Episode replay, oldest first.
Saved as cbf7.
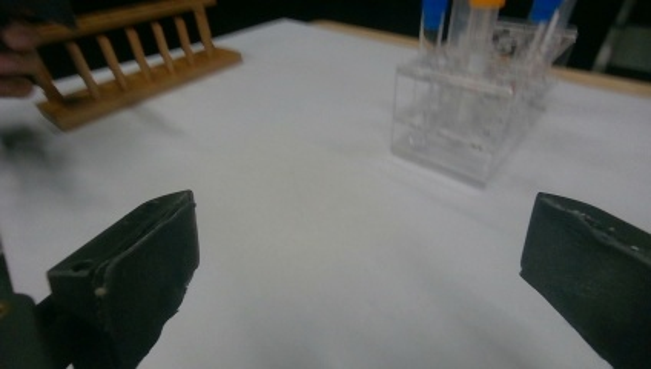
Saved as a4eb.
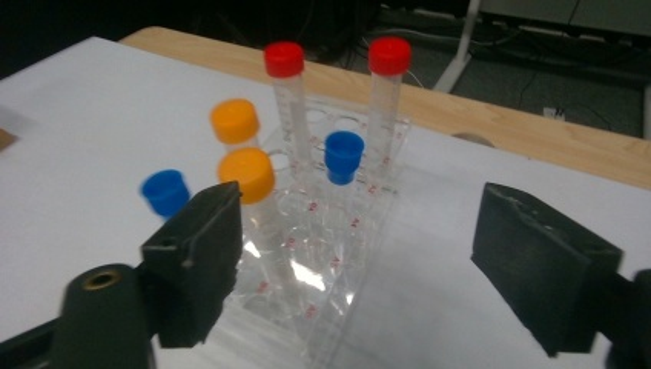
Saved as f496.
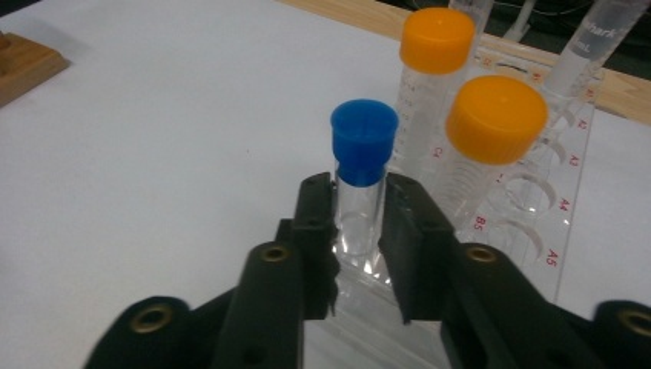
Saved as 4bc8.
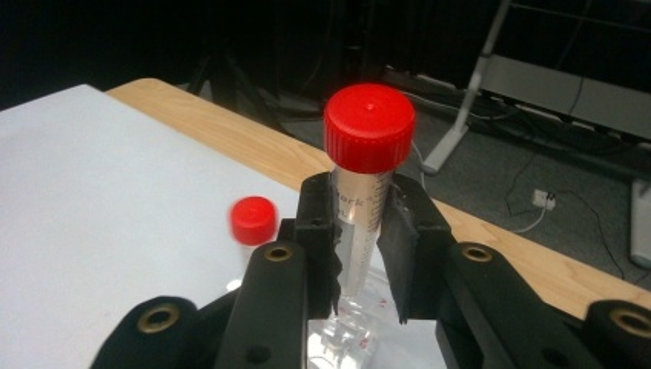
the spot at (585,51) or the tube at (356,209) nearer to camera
The tube at (356,209)
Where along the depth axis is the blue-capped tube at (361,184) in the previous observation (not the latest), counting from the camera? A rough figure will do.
76 mm
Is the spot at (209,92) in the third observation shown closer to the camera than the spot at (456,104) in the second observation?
Yes
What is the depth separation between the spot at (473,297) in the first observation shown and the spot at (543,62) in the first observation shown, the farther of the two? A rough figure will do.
69 mm
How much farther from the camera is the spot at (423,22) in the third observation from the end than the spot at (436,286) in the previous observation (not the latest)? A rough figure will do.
1787 mm
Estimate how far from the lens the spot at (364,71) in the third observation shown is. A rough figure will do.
284 mm
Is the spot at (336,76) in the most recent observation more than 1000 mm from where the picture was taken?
Yes
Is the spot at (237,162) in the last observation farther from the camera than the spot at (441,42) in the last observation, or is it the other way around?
The spot at (441,42) in the last observation
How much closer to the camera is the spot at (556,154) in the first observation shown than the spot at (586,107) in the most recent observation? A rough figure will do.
1002 mm
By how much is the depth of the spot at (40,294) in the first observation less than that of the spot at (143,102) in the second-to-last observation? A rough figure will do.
78 mm
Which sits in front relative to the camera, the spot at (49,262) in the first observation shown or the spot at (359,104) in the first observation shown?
The spot at (49,262) in the first observation shown
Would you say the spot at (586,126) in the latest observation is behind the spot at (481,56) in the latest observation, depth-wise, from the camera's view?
Yes
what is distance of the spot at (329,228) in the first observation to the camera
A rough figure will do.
218 mm
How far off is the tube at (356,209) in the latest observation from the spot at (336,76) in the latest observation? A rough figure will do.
1536 mm
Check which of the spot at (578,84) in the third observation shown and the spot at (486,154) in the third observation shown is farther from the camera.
The spot at (578,84) in the third observation shown
